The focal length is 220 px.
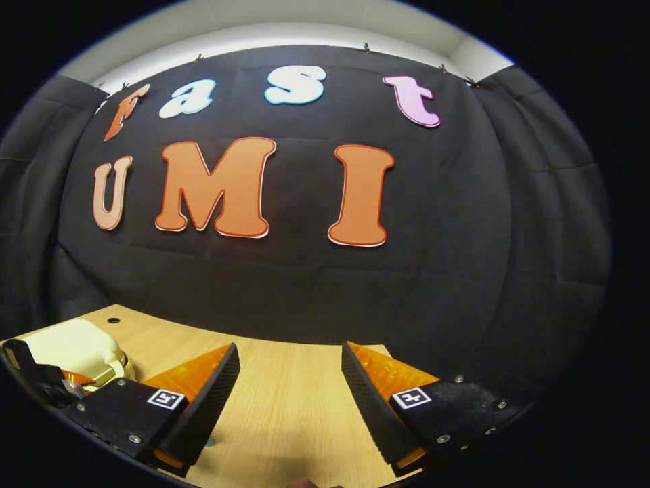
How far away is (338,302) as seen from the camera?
23.96 inches

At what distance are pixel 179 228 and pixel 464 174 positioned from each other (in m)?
0.901

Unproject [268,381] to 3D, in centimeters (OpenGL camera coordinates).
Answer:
(-12.6, -39.0, -42.7)

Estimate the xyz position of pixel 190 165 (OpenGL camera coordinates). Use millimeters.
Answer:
(-367, 260, -490)

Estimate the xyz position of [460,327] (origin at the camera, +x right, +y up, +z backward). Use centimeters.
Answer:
(53.1, -34.5, -65.6)

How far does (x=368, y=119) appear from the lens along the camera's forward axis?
53.1 centimetres

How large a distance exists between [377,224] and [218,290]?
1.635ft

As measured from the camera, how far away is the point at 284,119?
51.1cm

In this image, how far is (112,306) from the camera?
52.5cm

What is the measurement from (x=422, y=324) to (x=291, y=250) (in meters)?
0.517

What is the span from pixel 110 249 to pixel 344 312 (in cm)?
85.6

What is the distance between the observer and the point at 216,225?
520 millimetres

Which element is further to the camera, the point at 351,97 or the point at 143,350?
the point at 351,97

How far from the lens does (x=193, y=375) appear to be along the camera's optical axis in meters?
0.081

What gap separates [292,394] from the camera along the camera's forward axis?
396 millimetres

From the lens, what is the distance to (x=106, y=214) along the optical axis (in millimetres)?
468

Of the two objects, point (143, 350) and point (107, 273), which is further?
point (107, 273)

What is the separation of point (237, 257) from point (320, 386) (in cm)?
44.7

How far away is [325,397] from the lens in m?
0.397

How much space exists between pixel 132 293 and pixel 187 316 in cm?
24.6

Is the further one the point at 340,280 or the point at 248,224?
the point at 340,280
